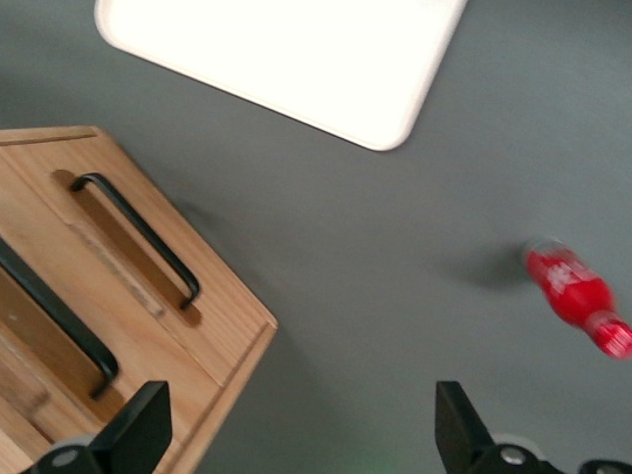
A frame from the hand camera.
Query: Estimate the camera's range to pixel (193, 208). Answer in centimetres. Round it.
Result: 58
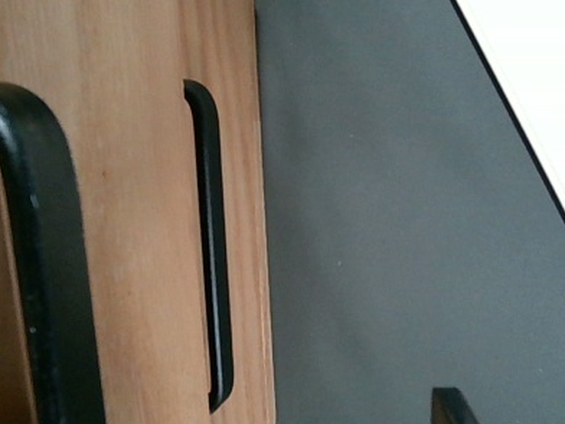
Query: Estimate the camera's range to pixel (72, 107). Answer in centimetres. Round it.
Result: 17
